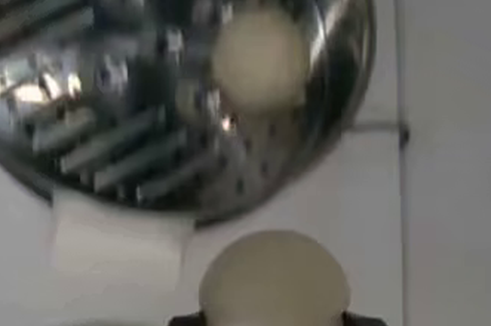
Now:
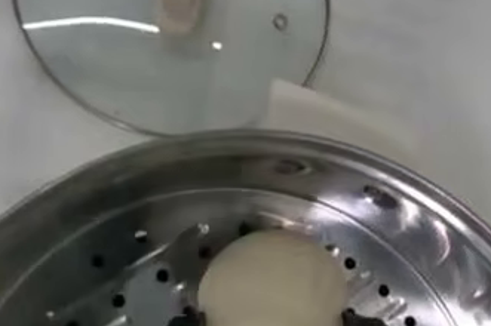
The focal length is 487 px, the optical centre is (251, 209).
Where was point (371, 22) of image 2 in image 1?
out of view
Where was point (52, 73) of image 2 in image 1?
out of view
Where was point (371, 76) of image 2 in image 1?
out of view
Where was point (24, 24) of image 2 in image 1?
out of view
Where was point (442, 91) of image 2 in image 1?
out of view
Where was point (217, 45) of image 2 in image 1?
out of view
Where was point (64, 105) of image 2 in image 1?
out of view
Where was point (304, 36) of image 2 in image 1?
out of view
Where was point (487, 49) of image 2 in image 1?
out of view
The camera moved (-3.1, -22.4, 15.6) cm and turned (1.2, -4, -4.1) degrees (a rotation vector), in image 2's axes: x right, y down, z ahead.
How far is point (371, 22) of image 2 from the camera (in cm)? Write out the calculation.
Match in image 1: out of view, so can't triangulate
Depth: about 47.1 cm
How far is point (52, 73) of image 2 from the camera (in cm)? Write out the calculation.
Match in image 1: out of view, so can't triangulate
Depth: about 39.9 cm
